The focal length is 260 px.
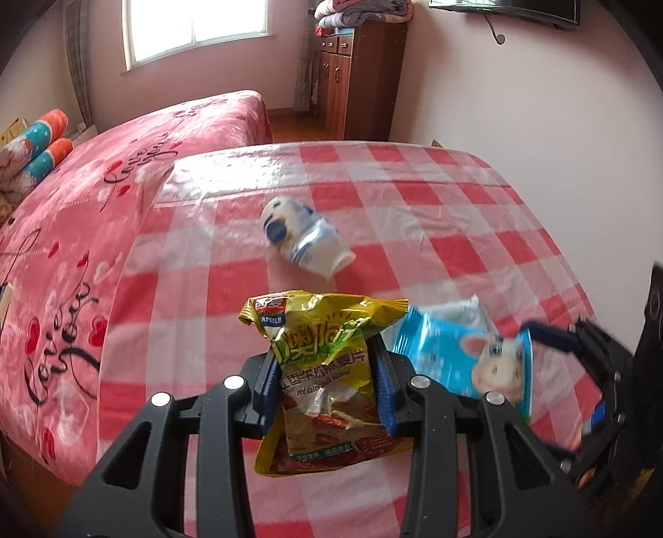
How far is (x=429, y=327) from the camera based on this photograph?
15.5cm

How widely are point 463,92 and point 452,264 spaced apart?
3.205ft

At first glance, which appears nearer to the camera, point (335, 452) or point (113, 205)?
point (335, 452)

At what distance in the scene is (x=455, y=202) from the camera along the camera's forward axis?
0.31 m

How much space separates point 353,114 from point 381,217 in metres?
1.37

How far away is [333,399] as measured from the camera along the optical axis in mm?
87

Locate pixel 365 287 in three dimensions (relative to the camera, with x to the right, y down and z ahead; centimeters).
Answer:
(3.3, 1.5, 21.9)

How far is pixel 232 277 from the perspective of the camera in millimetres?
217

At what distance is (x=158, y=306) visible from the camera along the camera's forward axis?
0.630 feet

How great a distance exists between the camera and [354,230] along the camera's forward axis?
261 mm

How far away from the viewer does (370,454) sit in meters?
0.08

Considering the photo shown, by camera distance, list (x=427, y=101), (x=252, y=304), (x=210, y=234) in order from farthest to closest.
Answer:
(x=427, y=101)
(x=210, y=234)
(x=252, y=304)

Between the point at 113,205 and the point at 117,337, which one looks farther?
the point at 113,205

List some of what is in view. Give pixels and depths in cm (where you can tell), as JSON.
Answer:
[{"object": "yellow oatmeal bag", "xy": [327, 364], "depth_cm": 9.3}, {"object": "pink bed", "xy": [75, 257]}]

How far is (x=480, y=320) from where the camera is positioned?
178 millimetres

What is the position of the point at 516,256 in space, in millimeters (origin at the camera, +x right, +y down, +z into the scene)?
(241, -17, 258)

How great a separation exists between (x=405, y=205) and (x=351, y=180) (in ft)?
0.26

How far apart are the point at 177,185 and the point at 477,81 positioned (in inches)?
41.17
